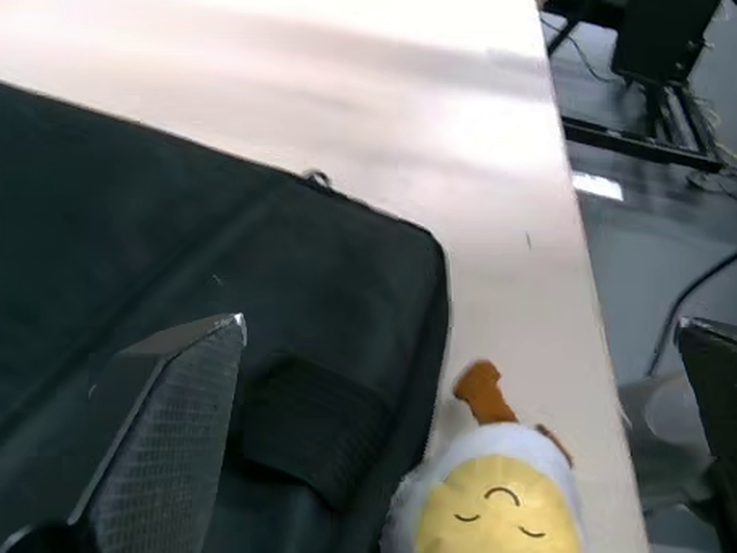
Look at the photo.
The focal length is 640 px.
pixel (352, 411) or pixel (102, 252) farther away:
pixel (102, 252)
estimated depth of pixel (373, 128) (inches):
15
range to pixel (333, 478) (inches):
7
pixel (192, 478) vs pixel (133, 332) closest:
pixel (192, 478)
range to pixel (158, 260) (inches):
9
